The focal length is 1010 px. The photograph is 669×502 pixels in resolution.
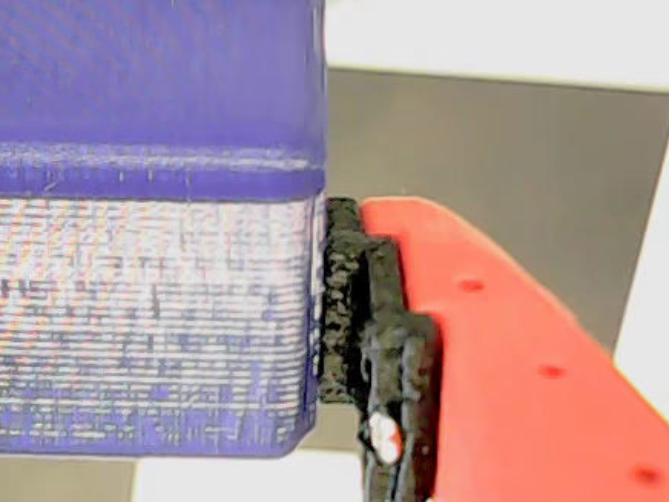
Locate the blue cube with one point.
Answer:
[103,157]

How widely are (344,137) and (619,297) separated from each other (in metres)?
0.042

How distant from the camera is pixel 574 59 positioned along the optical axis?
11.2cm

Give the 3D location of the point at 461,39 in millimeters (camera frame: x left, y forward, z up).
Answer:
(-14, 110, 23)

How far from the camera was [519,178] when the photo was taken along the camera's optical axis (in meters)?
0.118

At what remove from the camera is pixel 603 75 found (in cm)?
11.3

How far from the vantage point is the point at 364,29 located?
108 millimetres

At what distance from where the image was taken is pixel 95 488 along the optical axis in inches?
5.27

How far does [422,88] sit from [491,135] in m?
0.010

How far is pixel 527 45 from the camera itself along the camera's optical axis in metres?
0.111

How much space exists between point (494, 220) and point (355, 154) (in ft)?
0.062

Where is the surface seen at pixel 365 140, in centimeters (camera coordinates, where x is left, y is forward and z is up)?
(-0.4, 11.4, 1.2)

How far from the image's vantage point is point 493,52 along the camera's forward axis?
11.1 centimetres

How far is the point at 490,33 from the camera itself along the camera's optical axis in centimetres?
10.9

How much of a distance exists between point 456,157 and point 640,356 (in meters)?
0.039
